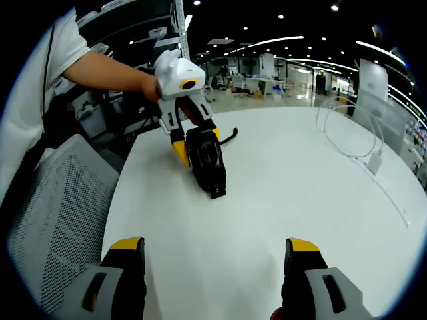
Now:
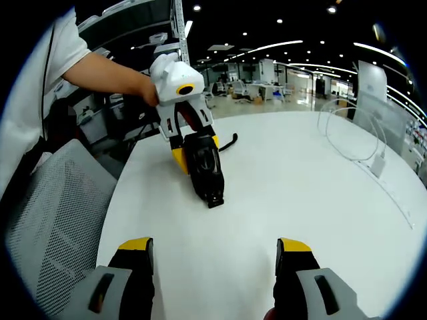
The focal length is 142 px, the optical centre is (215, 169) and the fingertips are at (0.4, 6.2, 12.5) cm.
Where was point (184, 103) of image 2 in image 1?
[185, 98]
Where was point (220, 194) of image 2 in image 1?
[223, 185]
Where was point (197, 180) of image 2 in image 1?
[199, 172]
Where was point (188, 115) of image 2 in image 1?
[188, 109]
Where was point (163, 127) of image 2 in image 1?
[165, 121]
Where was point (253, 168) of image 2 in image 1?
[253, 161]
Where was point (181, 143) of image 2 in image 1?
[182, 136]
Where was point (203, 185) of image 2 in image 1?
[206, 178]
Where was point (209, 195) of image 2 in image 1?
[212, 187]
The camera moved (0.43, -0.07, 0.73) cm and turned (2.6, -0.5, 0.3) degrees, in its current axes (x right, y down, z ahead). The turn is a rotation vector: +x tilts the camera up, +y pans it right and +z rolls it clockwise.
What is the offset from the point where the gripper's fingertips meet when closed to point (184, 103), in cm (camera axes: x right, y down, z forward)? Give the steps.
In image 1: (185, 98)
Lens distortion: too large to triangulate
Depth ≈ 23.5 cm
Right of the camera ≈ -5.7 cm
Down from the camera ≈ -12.2 cm
From the fingertips = (right, down, depth) − fingertips = (-5.7, -12.2, 23.5) − (0.4, 6.2, 12.5) = (-6.1, -18.4, 11.0) cm
Between the fingers? no
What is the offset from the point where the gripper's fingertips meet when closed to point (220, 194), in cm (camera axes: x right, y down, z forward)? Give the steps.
In image 1: (223, 185)
Lens distortion: small
Without the rotation = (223, 185) rotated by (-2.6, 0.5, -0.3) degrees = (224, 192)
Shift in x = 224 − 220 = 4 px, too small to triangulate
Depth ≈ 20.0 cm
Right of the camera = (x − centre x) × depth / focal length = (220 − 215) × 20.0 / 142 = 0.7 cm
Down from the camera = (y − centre y) × depth / focal length = (194 − 169) × 20.0 / 142 = 3.5 cm
From the fingertips = (right, down, depth) − fingertips = (0.7, 3.5, 20.0) − (0.4, 6.2, 12.5) = (0.3, -2.7, 7.5) cm
Between the fingers? no
